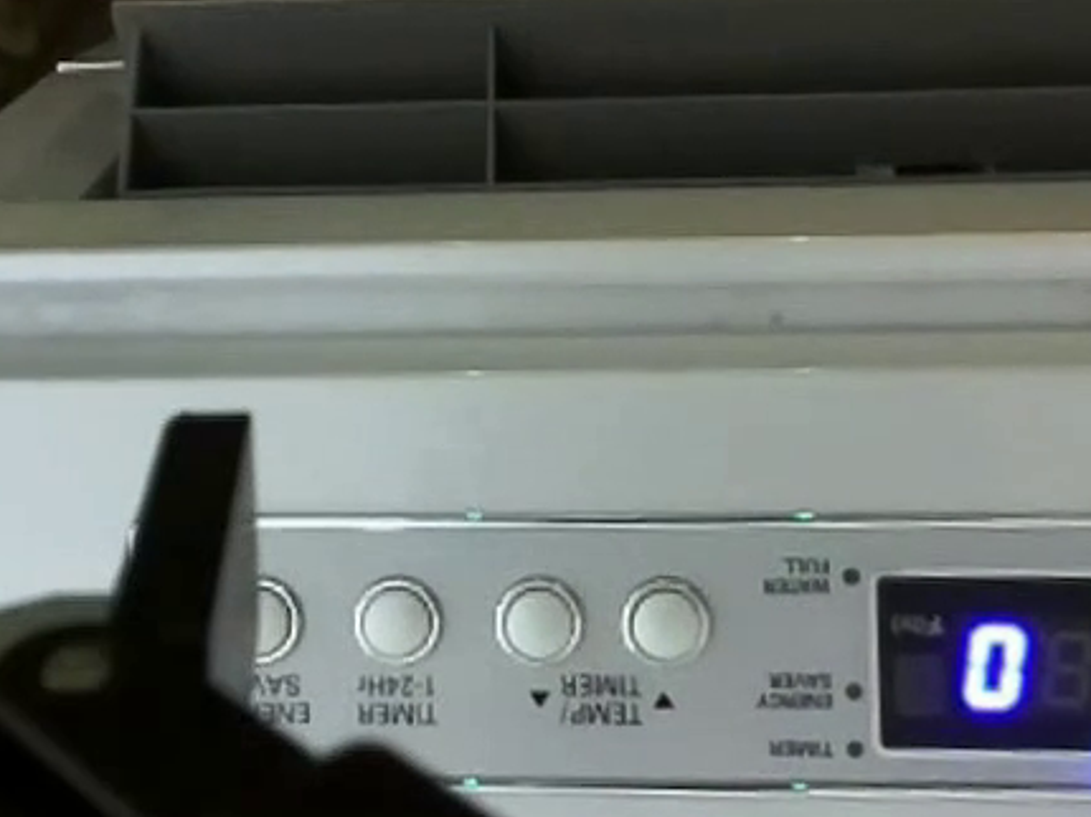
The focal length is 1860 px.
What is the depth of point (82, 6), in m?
1.15
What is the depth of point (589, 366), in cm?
33.3
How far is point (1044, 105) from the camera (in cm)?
38.1
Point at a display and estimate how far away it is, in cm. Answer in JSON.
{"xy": [995, 643], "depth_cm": 32.4}
